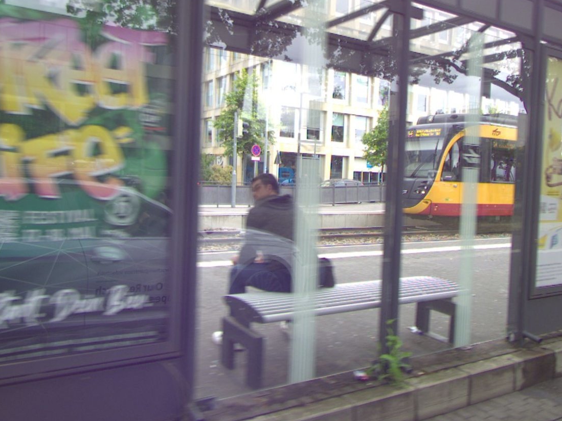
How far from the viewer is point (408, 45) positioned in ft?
10.1

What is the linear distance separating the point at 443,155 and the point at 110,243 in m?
16.1

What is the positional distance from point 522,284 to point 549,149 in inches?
41.0

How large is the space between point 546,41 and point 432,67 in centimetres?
191

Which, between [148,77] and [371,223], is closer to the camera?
[148,77]

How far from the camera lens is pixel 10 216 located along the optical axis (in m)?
1.92

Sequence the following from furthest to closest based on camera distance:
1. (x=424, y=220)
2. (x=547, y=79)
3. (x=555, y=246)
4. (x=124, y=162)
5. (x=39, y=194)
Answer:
(x=424, y=220), (x=555, y=246), (x=547, y=79), (x=124, y=162), (x=39, y=194)

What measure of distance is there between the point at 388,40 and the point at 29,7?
2031 mm

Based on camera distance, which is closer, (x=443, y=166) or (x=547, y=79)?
(x=547, y=79)

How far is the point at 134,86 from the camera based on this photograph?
217 cm

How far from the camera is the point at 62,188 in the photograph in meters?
2.02

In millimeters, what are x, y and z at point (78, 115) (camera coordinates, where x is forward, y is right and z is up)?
(2050, -854, 385)

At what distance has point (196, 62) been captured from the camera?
231 cm

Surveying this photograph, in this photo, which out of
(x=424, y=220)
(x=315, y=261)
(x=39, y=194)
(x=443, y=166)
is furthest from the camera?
(x=424, y=220)

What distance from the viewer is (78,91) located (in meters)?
2.04

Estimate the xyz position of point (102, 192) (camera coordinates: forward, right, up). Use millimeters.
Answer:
(2118, -772, 74)

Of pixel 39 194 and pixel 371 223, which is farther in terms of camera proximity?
pixel 371 223

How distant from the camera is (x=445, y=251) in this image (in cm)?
831

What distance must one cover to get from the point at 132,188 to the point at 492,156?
1781 centimetres

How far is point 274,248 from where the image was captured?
3279mm

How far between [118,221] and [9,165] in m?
0.48

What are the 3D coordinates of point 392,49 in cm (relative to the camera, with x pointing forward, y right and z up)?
(308, 67, 94)

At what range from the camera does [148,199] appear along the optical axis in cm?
225
